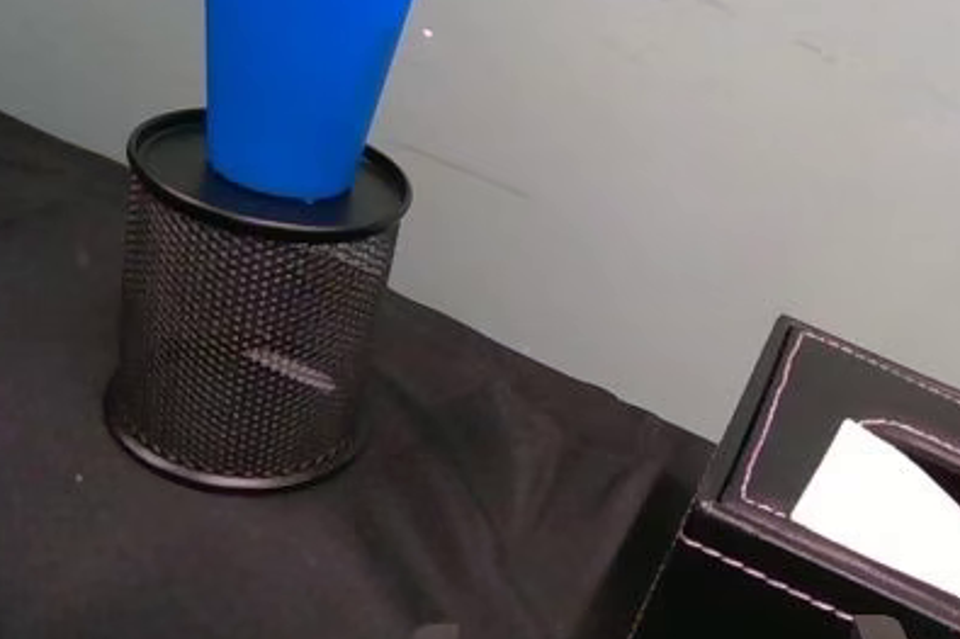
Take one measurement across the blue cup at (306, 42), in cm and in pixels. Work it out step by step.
True span ≈ 5.0 cm
Endpoints: (208, 11), (386, 68)
Apparent span = sqrt((386 - 208)^2 + (68 - 11)^2) = 187 px
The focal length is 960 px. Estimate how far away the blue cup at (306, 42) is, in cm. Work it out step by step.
Distance = focal length * true span / apparent span = 960 * 5.0 / 187 = 25.7 cm
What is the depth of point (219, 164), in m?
0.284
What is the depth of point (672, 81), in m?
0.666
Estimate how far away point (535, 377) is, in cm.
42.5
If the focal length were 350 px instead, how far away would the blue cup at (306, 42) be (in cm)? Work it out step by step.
Distance = focal length * true span / apparent span = 350 * 5.0 / 187 = 9.4 cm
